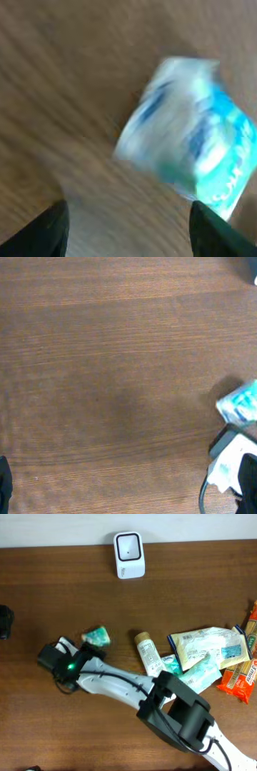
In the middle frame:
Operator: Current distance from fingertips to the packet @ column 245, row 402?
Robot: 308 millimetres
